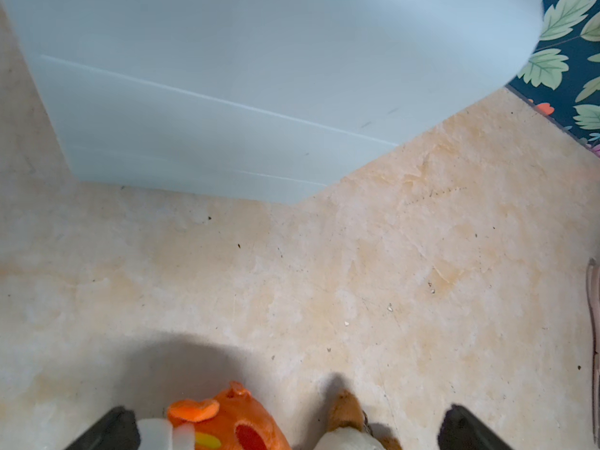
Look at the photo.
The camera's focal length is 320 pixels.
Q1. What's the distance from my viewpoint to the spot at pixel <596, 278>? (in centimetres) Just the number.
A1. 44.7

Q2. Between the spot at pixel <176, 26> and the spot at pixel <247, 187>, which is nearer the lens?
A2. spot at pixel <176, 26>

Q3. Distance from the spot at pixel <176, 26> to the spot at pixel <224, 370>? (in centimetres) Just the number.
A3. 17.4

Q4. How far away does the spot at pixel <224, 370> sit from the point where this was shot? (in centimetres) Just the number.
A4. 19.3

Q5. At what distance from the camera does the spot at pixel <56, 325> appear? (in centimetres) Just the number.
A5. 15.9

Q6. Of the spot at pixel <514, 203> and the spot at pixel <440, 346>, is the latter farther from the camera? Return a boolean.
A6. False

